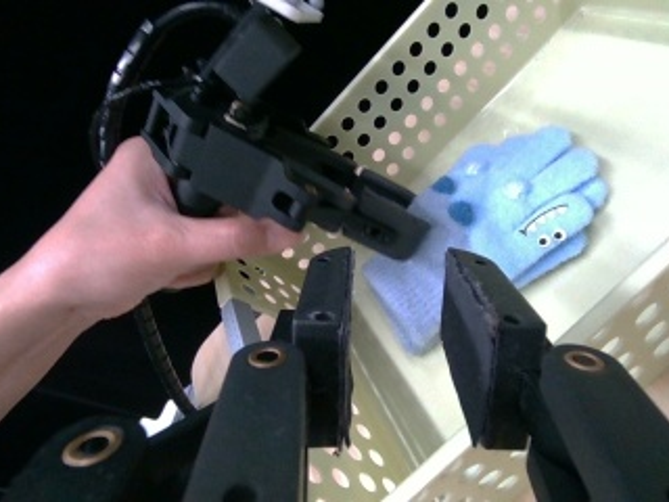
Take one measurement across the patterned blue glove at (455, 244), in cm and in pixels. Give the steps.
Physical span ≈ 13.2 cm
Endpoints: (376, 295), (595, 156)
Span in pixels = sqrt((595 - 376)^2 + (295 - 156)^2) = 259 px
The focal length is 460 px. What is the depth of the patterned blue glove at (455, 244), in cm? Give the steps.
Depth = focal length * physical span / span in pixels = 460 * 13.2 / 259 = 23.4 cm
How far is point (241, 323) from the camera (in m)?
0.235
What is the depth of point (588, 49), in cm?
27.5
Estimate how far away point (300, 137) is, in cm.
25.2
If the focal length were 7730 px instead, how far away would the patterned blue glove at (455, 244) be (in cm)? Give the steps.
Depth = focal length * physical span / span in pixels = 7730 * 13.2 / 259 = 394.0 cm
